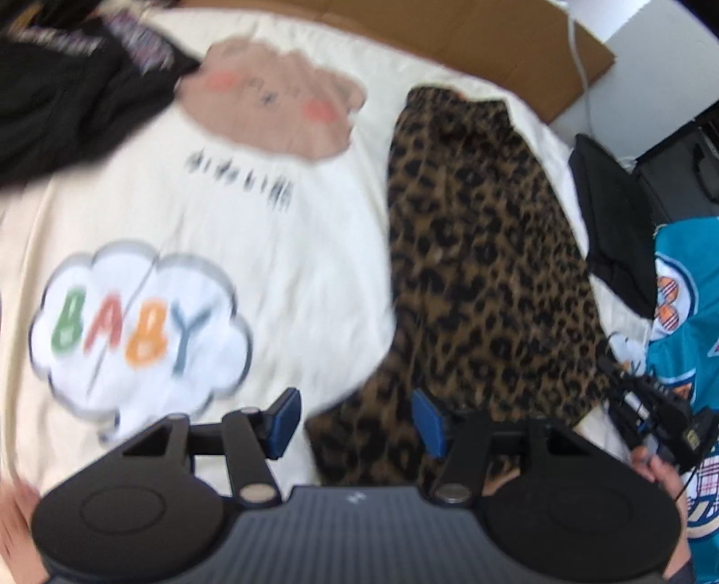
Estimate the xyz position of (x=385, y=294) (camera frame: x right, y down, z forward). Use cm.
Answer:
(2.1, -1.5, 24.2)

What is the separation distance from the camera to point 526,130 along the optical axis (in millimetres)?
375

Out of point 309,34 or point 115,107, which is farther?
point 309,34

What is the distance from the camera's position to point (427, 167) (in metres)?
0.26

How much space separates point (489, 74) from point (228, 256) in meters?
0.52

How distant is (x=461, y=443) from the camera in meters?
0.08

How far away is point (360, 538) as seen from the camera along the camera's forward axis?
4.8cm

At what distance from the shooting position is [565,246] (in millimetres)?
313

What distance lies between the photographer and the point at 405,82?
1.106 feet

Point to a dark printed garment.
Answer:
(68, 77)

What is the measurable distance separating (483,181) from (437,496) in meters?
0.29

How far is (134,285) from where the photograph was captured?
191mm

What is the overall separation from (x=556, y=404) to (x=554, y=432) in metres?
0.23

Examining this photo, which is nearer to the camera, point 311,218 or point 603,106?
point 311,218

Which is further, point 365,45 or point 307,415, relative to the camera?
point 365,45

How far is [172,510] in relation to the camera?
0.05 m

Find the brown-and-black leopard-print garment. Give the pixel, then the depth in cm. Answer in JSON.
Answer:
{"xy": [485, 252], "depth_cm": 27.4}

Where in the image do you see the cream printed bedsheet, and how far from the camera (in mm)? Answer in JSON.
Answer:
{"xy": [279, 252], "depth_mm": 231}

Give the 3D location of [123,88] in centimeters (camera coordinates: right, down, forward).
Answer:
(-21.6, -21.2, 19.4)

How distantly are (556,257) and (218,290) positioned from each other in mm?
323
